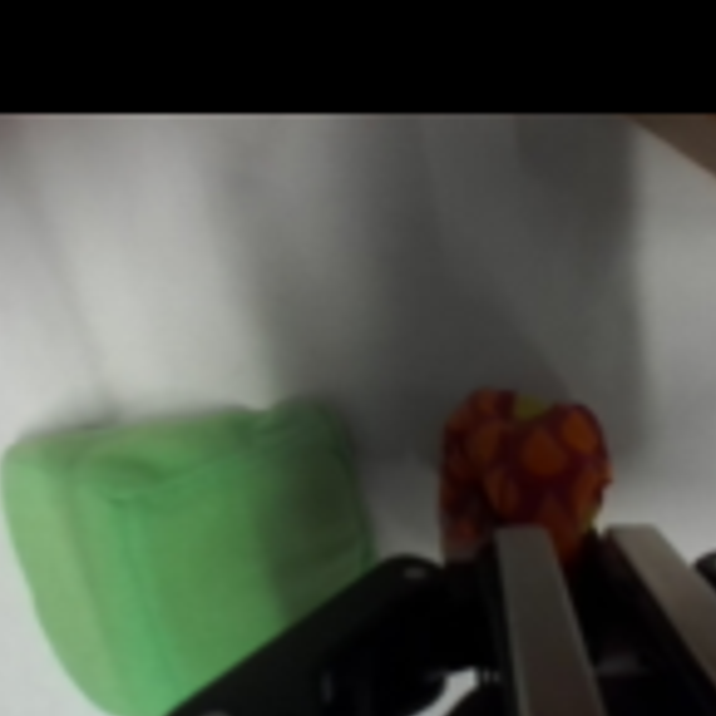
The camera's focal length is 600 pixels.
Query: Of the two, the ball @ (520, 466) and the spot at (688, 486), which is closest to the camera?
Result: the ball @ (520, 466)
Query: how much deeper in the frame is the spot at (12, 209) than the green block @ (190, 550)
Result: approximately 26 mm
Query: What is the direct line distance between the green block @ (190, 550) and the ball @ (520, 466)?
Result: approximately 80 mm
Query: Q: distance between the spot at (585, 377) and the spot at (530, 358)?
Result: approximately 17 mm
